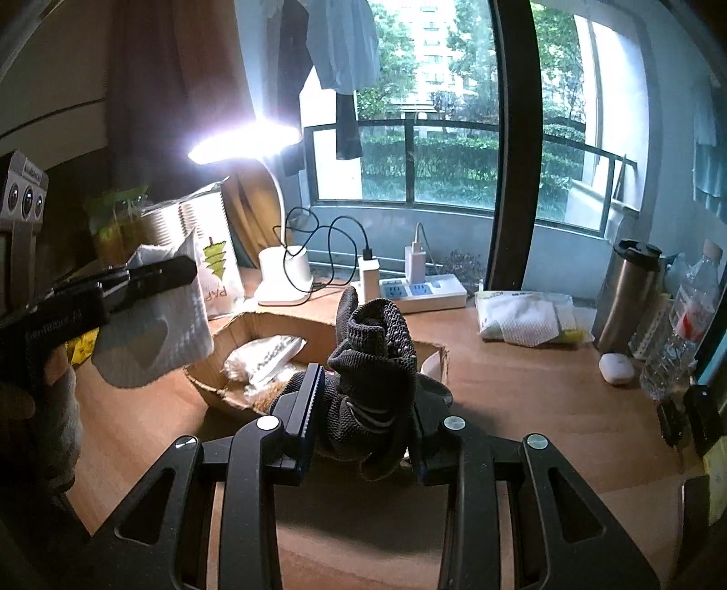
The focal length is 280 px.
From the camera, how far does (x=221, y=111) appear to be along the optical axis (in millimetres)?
372

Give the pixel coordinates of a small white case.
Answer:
(616,368)

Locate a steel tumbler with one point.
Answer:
[629, 291]

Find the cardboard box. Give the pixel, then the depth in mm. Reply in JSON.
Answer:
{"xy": [282, 322], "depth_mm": 339}

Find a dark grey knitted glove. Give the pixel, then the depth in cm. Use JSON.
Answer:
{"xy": [377, 363], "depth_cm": 8.7}

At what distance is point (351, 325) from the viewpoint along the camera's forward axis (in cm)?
10.0

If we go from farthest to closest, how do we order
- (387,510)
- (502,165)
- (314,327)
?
(502,165) → (314,327) → (387,510)

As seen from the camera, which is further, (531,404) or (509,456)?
(531,404)

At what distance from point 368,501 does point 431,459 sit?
0.191 m

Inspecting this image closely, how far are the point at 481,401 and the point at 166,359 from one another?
12.06 inches

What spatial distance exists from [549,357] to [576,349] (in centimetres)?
5.8

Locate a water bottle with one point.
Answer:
[682,336]

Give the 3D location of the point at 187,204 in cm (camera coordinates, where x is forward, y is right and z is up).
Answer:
(35.6, -26.6, 14.3)

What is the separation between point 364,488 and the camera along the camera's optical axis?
212 millimetres

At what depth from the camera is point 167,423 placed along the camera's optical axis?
26.1cm

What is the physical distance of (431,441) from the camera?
0.073 metres

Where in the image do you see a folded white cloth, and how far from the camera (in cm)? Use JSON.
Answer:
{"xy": [523, 318], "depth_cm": 35.4}

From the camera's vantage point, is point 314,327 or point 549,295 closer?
point 314,327

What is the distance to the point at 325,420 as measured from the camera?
0.317ft

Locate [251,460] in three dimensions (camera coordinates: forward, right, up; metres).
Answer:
(0.061, -0.029, -0.044)

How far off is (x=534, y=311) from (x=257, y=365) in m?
0.381

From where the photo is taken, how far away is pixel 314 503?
199 mm

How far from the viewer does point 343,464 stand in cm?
23.4
